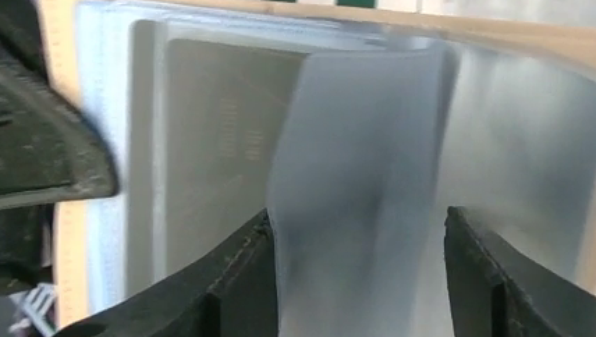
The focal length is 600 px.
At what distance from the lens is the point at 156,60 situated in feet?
0.46

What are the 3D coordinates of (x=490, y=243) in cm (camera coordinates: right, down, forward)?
(3.7, 1.4, 11.2)

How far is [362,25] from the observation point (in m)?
0.13

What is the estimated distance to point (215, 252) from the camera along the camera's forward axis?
0.379 feet

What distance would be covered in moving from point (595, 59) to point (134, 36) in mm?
113

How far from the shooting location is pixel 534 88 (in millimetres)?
151

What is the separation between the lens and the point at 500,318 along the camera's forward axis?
0.09 meters

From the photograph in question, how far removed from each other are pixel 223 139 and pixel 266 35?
0.095ft

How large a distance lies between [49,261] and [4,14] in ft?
0.98

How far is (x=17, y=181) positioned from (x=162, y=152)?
0.05m

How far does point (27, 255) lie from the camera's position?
16.77 inches

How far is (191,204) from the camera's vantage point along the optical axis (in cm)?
15.4

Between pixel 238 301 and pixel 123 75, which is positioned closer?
pixel 238 301

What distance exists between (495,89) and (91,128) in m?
0.10

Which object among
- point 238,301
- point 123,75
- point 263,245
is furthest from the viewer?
point 123,75

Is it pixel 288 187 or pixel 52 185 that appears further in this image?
pixel 52 185

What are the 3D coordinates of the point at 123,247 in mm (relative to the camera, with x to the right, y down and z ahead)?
(-43, 20, 158)

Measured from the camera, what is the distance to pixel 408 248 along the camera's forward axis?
6.61 inches

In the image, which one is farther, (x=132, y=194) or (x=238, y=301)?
(x=132, y=194)

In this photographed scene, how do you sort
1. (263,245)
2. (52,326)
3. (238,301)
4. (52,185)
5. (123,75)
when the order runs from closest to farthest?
1. (238,301)
2. (263,245)
3. (123,75)
4. (52,185)
5. (52,326)

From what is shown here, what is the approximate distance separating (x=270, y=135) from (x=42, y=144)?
0.197 ft

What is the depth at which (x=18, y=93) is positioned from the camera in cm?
15.9

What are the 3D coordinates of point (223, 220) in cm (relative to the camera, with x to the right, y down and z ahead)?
(-1.8, 1.3, 15.6)
